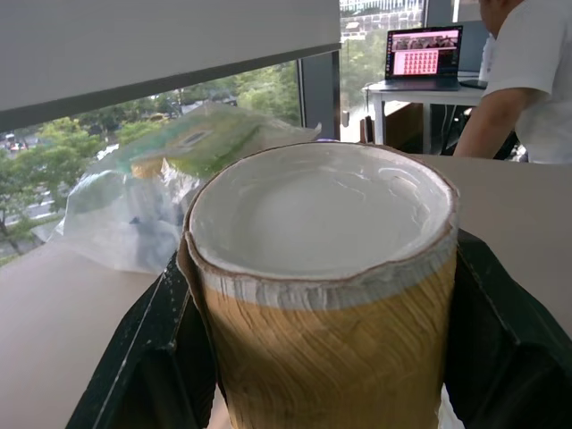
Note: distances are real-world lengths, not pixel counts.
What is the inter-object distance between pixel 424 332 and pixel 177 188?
0.297 metres

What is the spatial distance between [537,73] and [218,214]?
3.003 ft

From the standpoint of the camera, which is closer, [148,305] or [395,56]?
[148,305]

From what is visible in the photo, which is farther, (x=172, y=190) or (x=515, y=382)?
(x=172, y=190)

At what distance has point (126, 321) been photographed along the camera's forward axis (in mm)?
63

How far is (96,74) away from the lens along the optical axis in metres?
0.563

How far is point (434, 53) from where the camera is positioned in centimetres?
129.2

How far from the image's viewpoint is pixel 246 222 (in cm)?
7.5

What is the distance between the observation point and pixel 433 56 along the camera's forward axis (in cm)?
129.6

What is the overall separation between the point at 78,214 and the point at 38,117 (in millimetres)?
268

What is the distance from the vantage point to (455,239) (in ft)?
0.215

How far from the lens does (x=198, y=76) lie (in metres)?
0.735

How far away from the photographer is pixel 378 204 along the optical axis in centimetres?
7.6

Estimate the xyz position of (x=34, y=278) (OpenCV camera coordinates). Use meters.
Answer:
(-0.295, 0.073, 0.406)

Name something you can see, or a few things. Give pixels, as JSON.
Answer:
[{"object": "white shirt", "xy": [527, 71]}, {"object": "open laptop", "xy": [425, 55]}]

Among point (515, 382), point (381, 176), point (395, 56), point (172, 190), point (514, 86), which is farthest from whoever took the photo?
point (395, 56)

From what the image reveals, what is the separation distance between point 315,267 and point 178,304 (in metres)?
0.026

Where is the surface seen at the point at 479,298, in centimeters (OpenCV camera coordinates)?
(3.4, 1.5, 6.2)
